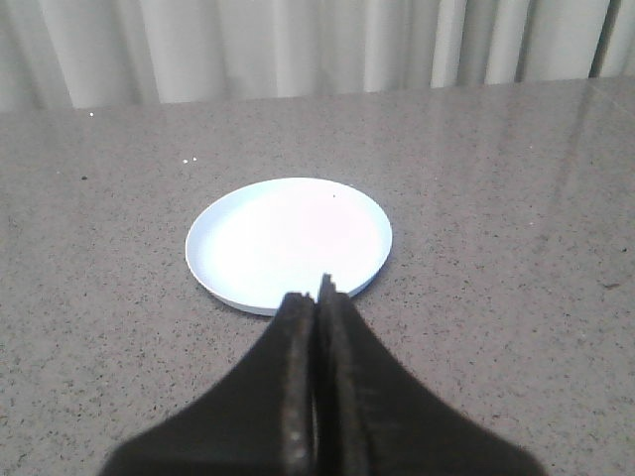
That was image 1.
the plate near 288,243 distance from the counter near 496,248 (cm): 18.9
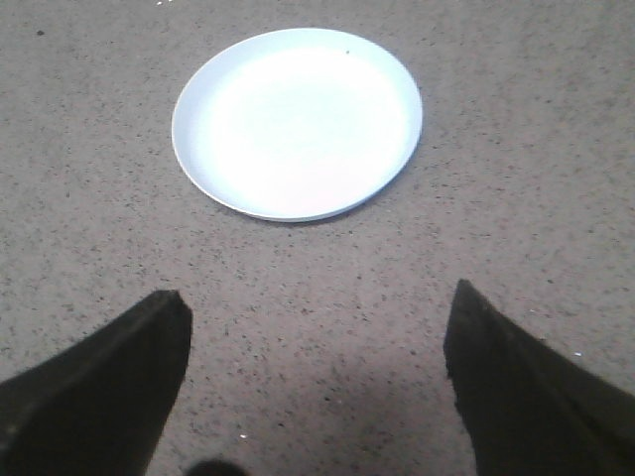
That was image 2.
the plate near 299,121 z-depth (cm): 38.2
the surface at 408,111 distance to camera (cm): 35.9
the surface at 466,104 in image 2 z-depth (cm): 37.6
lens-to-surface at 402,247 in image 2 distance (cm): 31.6
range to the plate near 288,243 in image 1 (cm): 45.8
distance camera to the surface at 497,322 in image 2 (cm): 9.4
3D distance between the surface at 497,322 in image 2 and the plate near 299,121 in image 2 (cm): 30.7
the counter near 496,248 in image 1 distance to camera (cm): 43.7
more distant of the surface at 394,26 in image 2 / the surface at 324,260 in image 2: surface at 394,26 in image 2
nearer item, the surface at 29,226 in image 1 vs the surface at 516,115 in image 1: surface at 29,226 in image 1
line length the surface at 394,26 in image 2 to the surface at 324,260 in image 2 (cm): 23.9
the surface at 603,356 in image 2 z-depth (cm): 26.9
